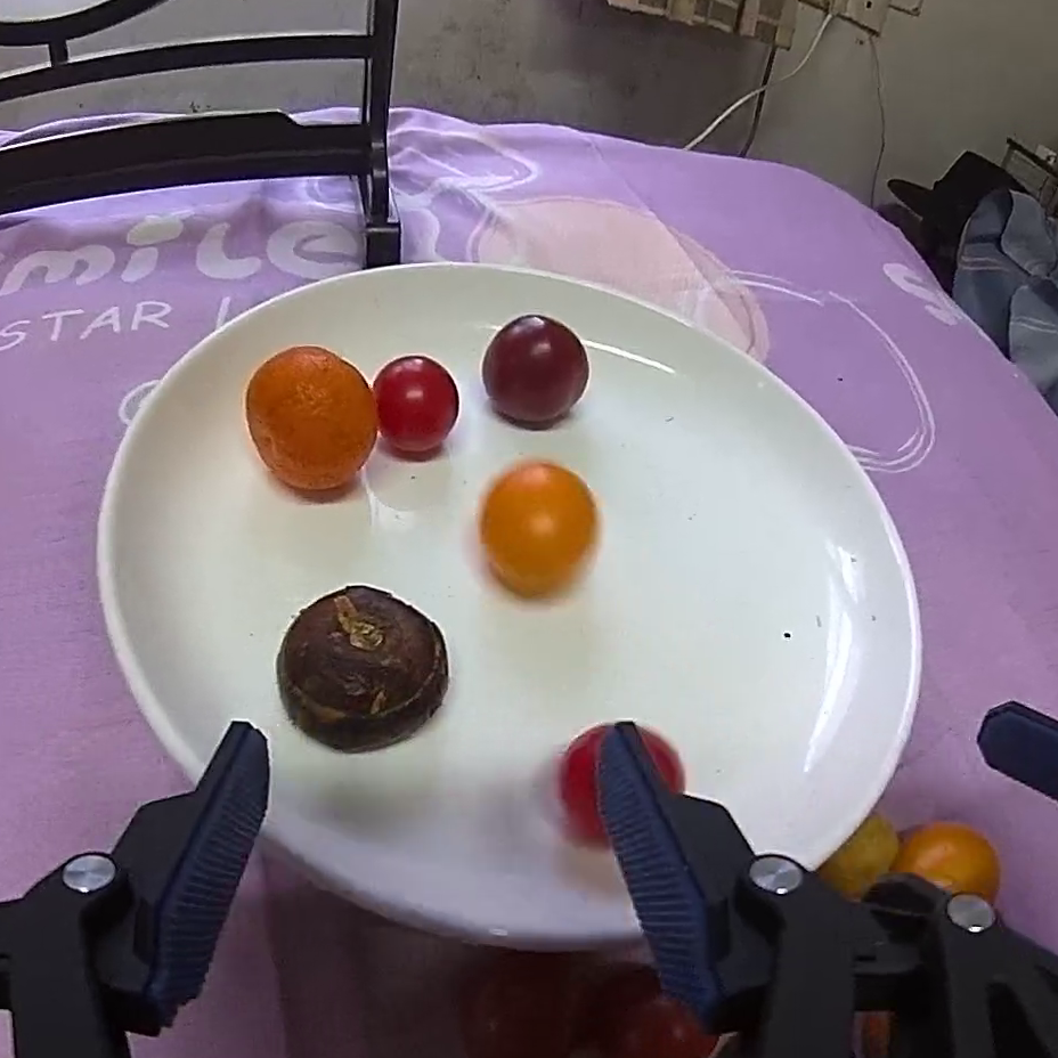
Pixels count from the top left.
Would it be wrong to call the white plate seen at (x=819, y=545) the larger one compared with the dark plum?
no

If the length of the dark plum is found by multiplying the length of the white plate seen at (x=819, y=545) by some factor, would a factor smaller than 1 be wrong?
no

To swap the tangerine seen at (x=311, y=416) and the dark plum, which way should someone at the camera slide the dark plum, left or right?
left

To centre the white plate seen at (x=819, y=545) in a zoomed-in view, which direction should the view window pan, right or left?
right

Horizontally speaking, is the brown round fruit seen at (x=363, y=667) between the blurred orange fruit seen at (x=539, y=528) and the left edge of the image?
yes

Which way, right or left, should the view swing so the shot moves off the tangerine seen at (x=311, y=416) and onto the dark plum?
right

